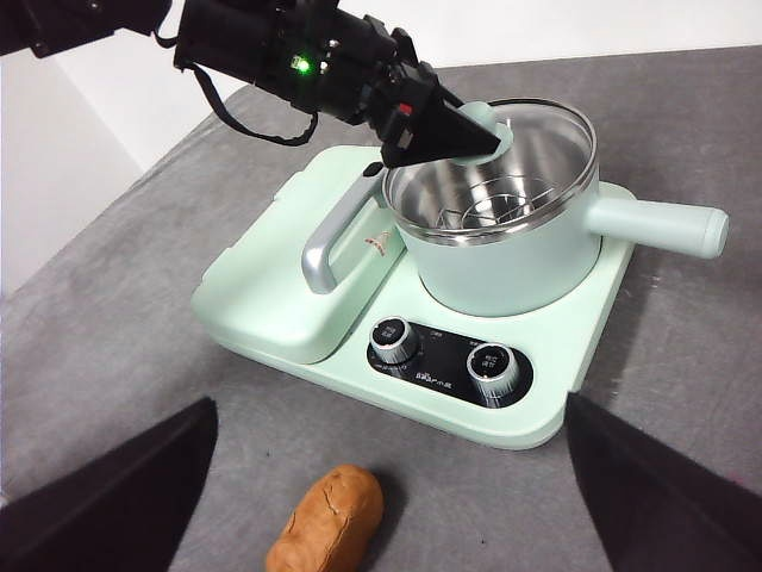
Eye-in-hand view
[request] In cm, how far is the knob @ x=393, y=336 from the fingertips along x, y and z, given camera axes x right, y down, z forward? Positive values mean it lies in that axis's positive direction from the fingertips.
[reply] (0.1, 1.0, 28.6)
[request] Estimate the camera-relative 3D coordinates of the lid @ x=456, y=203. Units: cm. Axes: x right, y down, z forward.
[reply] (5.3, -6.6, 43.4)
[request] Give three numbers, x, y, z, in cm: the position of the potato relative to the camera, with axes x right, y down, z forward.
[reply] (-4.0, 16.0, 35.2)
